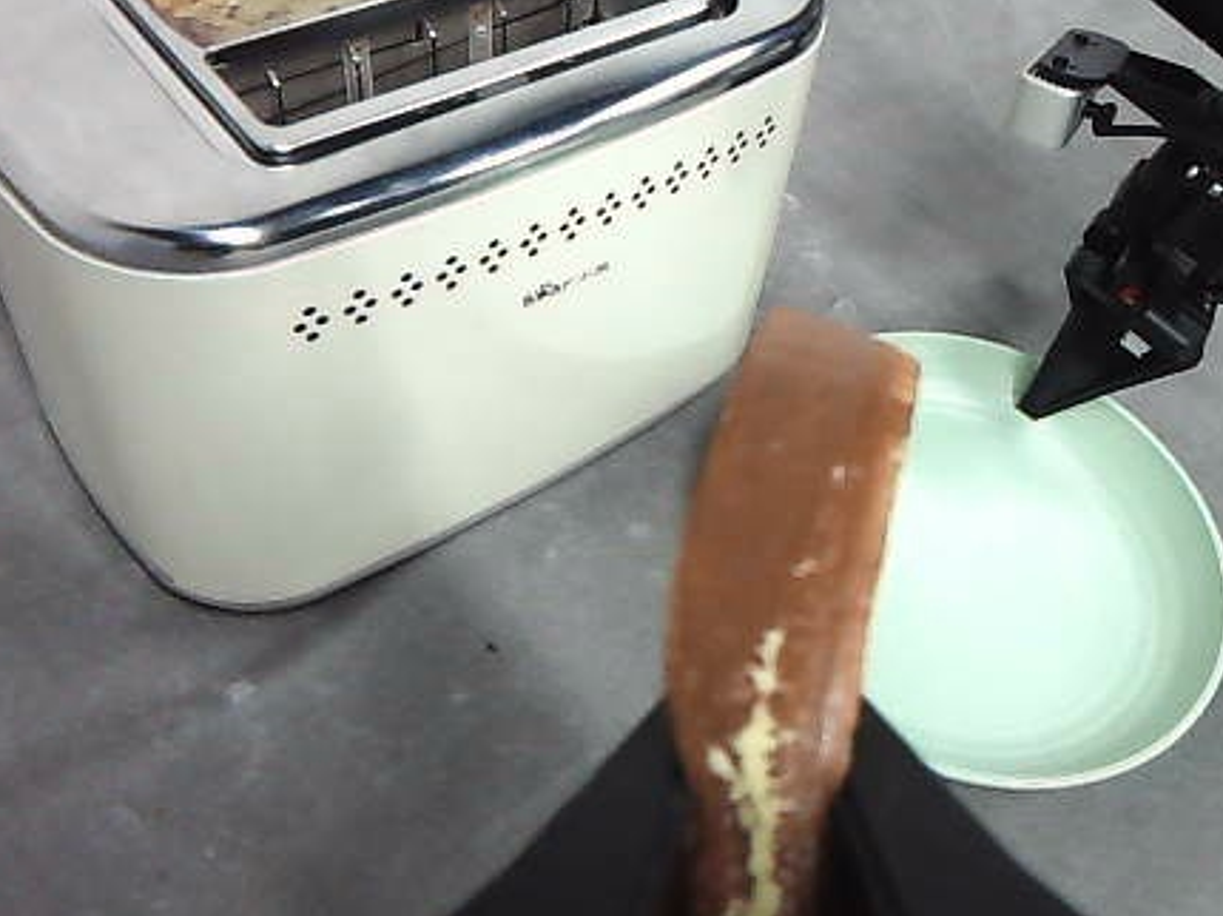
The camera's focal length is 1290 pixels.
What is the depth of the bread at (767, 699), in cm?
9.9
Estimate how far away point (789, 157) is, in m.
0.45
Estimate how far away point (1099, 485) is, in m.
0.54
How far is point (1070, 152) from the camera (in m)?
0.70
